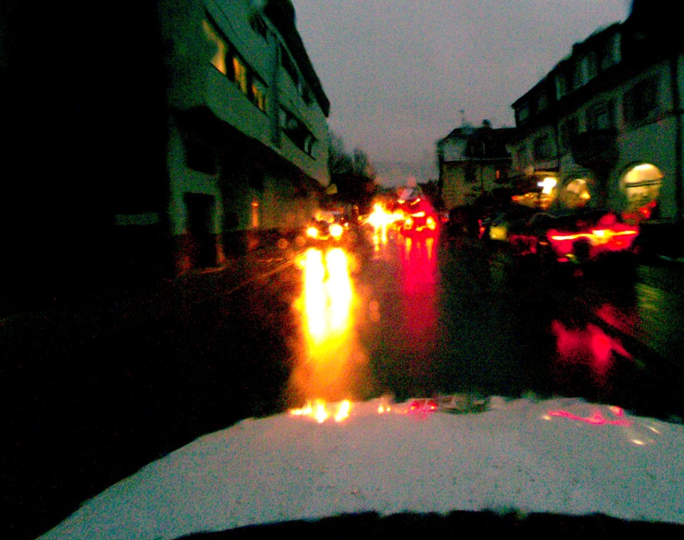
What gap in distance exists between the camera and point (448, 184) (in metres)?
49.0

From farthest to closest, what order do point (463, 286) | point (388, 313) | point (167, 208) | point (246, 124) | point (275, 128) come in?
point (275, 128) → point (246, 124) → point (167, 208) → point (463, 286) → point (388, 313)

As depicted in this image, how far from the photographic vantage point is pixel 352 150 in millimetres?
45372

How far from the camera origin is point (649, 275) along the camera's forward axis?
8.90m

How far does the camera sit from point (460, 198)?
1926 inches

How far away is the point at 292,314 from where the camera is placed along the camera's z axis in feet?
26.4

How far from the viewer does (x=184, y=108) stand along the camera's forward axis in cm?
1353

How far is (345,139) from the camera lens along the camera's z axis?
45.1 m

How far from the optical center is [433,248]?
104 feet

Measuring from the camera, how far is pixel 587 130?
901 inches

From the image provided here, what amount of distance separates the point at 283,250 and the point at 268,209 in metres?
3.23

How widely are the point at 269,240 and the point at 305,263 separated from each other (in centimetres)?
196

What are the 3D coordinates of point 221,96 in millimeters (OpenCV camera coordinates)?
(-3315, -4801, 14412)

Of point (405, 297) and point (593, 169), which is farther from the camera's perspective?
point (593, 169)

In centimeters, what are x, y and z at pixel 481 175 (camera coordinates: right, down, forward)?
(1405, -939, 4839)

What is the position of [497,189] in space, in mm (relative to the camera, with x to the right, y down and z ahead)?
(15722, -7979, 48253)

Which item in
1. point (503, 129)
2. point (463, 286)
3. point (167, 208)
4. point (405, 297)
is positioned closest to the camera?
point (405, 297)

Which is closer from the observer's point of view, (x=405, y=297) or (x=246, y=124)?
(x=405, y=297)

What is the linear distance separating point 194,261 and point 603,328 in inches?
491

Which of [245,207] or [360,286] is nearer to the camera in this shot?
[360,286]

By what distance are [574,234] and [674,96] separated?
11.4 meters

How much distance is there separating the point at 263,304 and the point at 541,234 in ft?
44.4

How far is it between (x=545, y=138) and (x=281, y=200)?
54.7 feet
